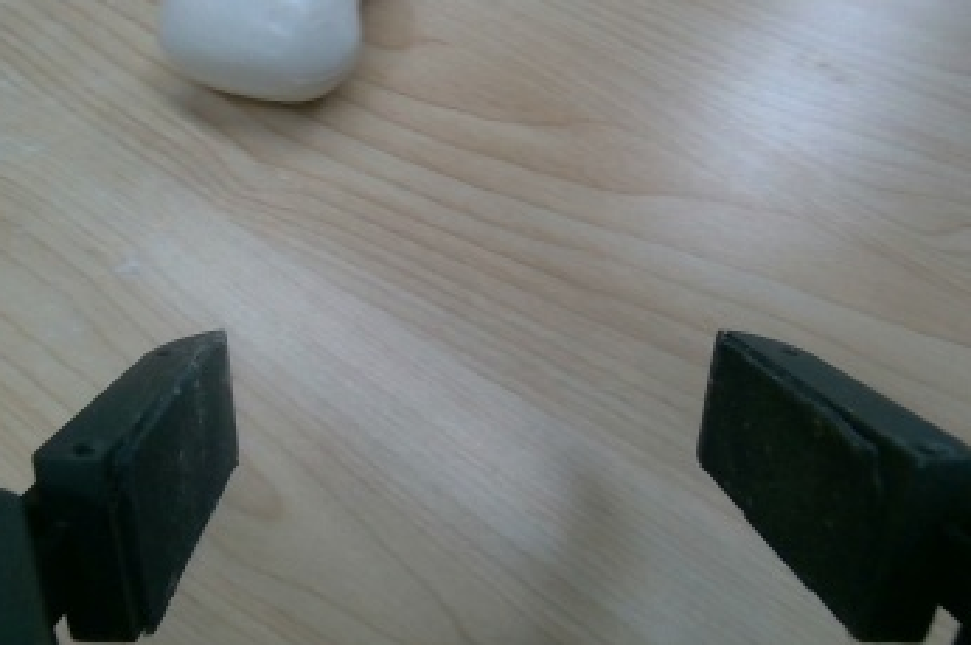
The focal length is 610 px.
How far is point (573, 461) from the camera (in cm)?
12.5
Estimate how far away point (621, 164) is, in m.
0.162
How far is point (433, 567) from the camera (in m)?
0.115
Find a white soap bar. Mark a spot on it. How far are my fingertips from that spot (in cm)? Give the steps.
Where the fingertips would meet: at (468, 368), depth ≈ 11.2 cm
White soap bar: at (262, 46), depth ≈ 14.2 cm
Forward = object depth - fingertip depth = 14.2 - 11.2 = 3.0 cm
Right of the fingertips ≈ -4.6 cm
Down from the fingertips ≈ -7.4 cm
Total distance = sqrt(forward^2 + right^2 + down^2) = sqrt(3.0^2 + (-4.6)^2 + (-7.4)^2) = 9.2 cm
